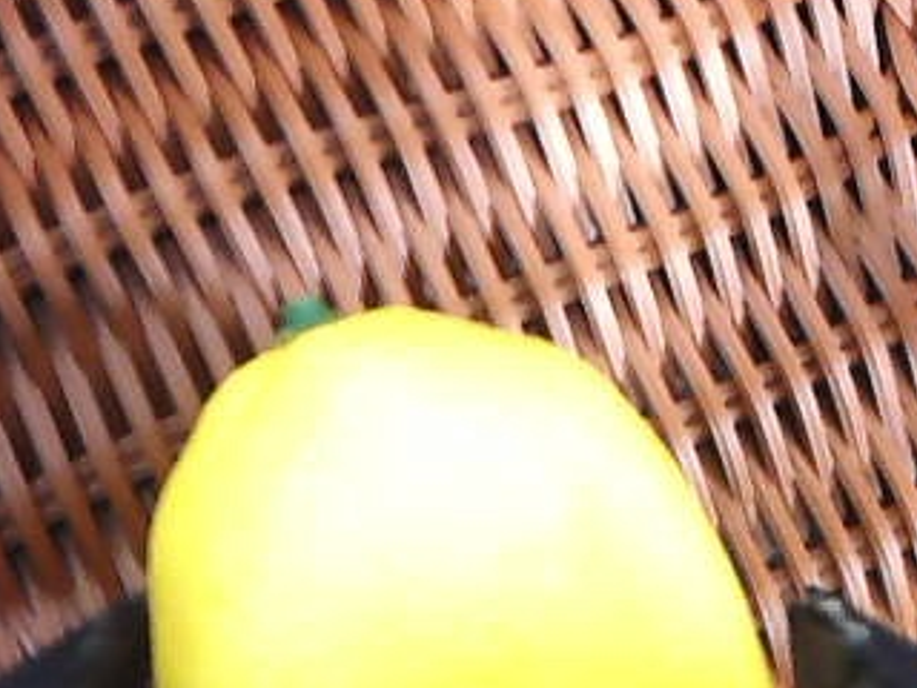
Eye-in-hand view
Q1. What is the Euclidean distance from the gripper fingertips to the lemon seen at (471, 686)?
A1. 30 mm

